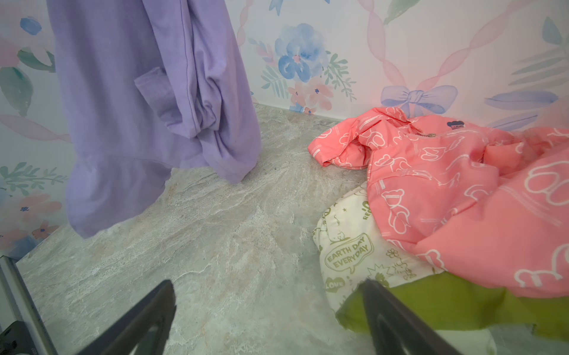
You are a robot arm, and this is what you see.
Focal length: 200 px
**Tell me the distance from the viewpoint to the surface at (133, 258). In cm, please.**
40.9 cm.

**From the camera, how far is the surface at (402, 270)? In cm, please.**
24.4 cm.

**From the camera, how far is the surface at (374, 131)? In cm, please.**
39.2 cm.

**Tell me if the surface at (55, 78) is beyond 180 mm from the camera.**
Yes.

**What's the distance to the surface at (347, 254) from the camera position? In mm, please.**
293 mm.

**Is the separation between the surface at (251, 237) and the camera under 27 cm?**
No.

